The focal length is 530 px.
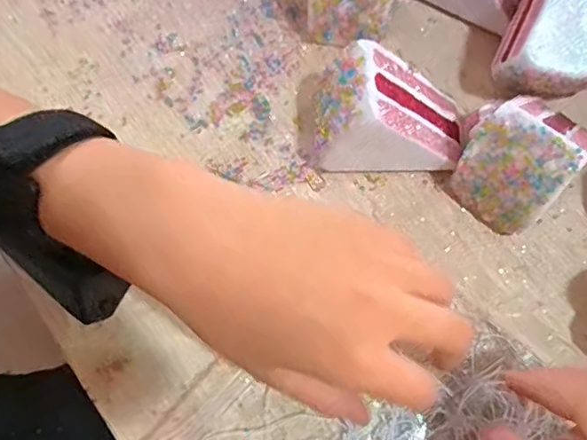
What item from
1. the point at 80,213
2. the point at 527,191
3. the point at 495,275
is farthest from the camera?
the point at 495,275

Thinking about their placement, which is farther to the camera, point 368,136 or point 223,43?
point 223,43

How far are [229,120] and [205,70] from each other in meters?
0.039

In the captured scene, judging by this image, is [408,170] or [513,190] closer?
[513,190]

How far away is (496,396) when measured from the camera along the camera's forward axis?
26.4 centimetres

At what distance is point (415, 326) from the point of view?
0.209m

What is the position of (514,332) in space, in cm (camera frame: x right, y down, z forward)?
(12.1, 6.1, 28.3)

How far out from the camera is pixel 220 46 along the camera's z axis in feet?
1.138

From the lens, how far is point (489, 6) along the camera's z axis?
328 millimetres

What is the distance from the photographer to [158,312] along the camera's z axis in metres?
0.294

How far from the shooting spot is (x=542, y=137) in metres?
0.253

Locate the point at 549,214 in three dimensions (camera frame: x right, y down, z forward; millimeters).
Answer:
(152, -3, 306)

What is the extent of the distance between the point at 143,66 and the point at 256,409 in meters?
0.217

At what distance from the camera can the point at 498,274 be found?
0.296m

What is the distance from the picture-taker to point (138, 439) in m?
0.273

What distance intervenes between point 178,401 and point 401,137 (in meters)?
0.179

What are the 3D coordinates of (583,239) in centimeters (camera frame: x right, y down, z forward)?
(17.0, 1.1, 30.1)

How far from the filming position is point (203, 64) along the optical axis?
0.341 meters

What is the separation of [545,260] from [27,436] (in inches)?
13.70

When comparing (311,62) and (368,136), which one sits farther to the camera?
(311,62)

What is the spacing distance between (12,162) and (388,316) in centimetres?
15.3

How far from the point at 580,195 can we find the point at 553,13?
0.350 feet

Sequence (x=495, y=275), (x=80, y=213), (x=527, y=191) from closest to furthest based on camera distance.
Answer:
(x=80, y=213) → (x=527, y=191) → (x=495, y=275)
